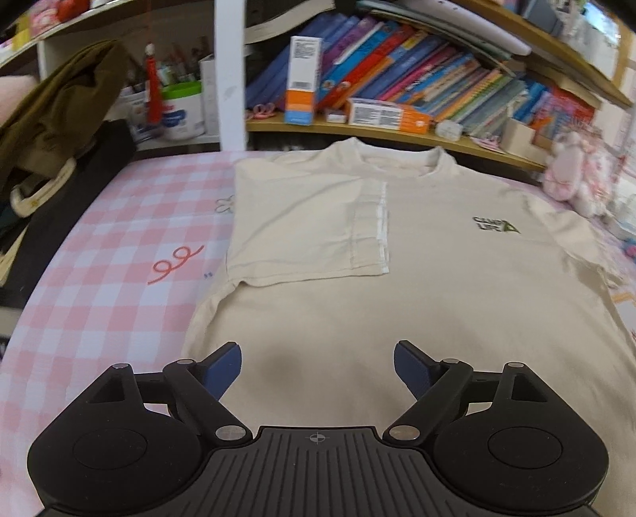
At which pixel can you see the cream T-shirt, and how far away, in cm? (x=437, y=286), 25.4 cm
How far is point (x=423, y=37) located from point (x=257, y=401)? 58.4 cm
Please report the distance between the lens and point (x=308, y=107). 40.4 cm
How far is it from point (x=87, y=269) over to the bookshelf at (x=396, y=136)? 48.4 cm
